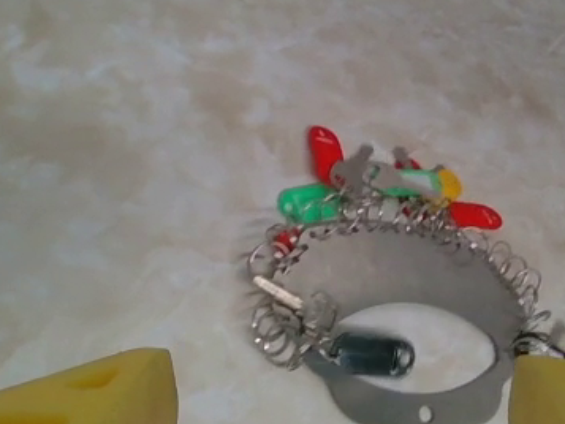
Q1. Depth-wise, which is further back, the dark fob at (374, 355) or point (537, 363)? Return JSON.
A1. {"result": "dark fob at (374, 355)"}

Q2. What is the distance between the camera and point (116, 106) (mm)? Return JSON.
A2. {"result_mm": 362}

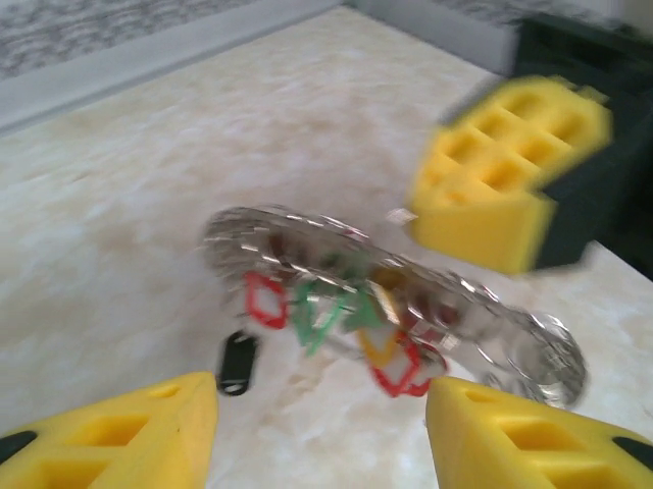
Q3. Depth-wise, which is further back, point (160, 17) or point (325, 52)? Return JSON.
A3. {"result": "point (325, 52)"}

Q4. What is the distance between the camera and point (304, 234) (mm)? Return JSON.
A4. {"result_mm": 148}

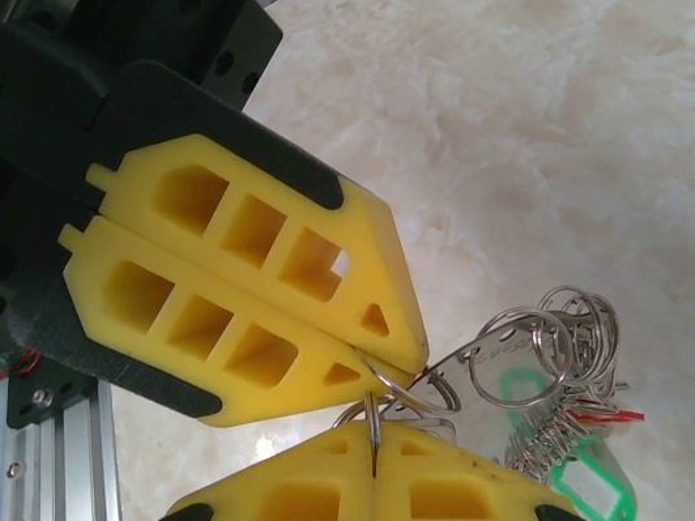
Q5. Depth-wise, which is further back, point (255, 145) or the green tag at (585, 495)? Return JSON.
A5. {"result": "green tag at (585, 495)"}

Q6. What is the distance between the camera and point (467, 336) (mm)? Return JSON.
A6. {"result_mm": 302}

